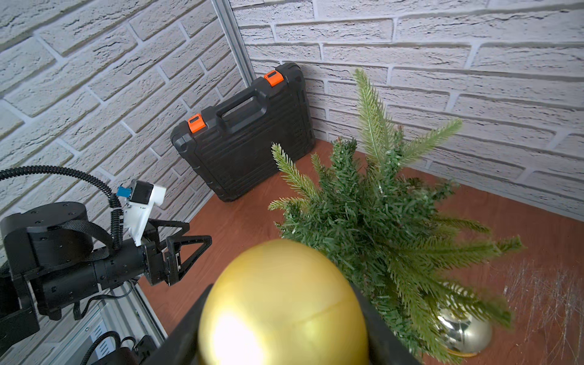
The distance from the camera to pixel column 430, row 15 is 14 in.
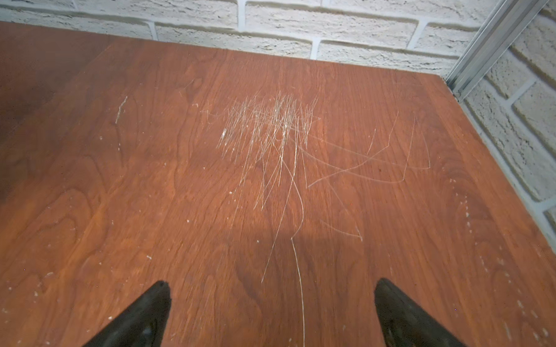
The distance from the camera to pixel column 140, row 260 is 6 in.
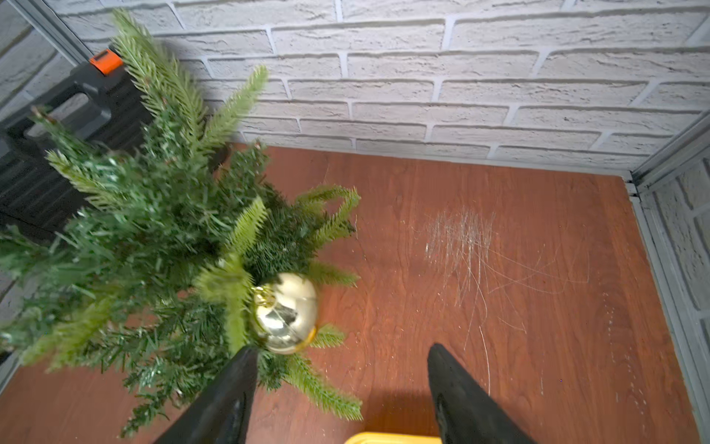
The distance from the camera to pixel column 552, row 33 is 14 in.
